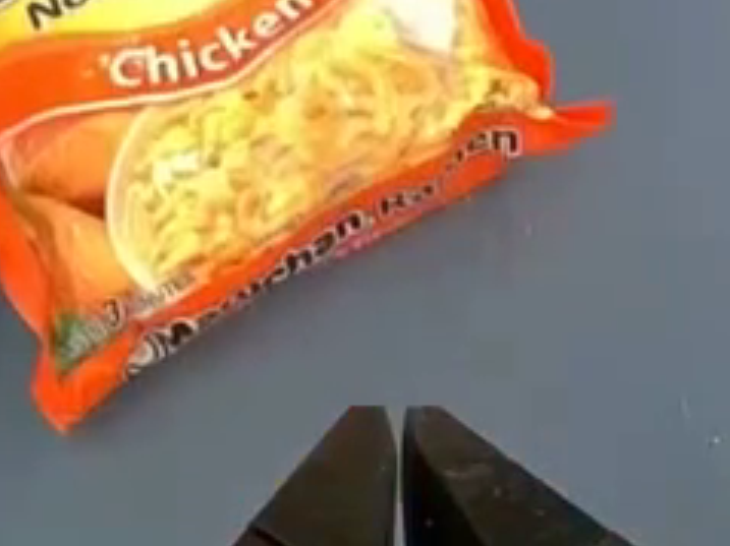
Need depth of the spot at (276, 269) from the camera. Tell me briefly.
212 mm, roughly.
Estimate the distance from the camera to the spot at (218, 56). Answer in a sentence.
That's 213 mm.
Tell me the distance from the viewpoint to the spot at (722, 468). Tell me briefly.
209 mm or so.
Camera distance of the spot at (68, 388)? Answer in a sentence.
I'd estimate 211 mm.
